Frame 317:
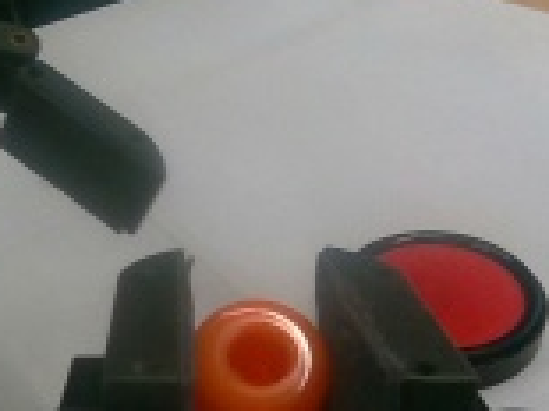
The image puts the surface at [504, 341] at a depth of 24 centimeters.
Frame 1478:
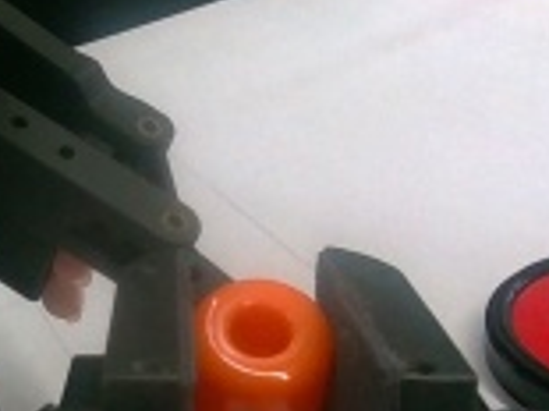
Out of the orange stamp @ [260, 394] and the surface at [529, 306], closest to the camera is the orange stamp @ [260, 394].
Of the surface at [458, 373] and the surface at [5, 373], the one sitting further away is the surface at [5, 373].
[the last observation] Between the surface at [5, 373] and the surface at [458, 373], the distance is 21 centimeters.
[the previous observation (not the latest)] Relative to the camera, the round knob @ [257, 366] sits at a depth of 9 centimeters.
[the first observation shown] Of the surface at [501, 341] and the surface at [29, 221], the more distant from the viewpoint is the surface at [29, 221].
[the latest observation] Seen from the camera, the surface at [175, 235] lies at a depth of 14 centimeters.
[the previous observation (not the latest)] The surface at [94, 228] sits 33 centimeters from the camera.
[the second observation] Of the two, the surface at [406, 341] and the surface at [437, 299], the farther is the surface at [437, 299].
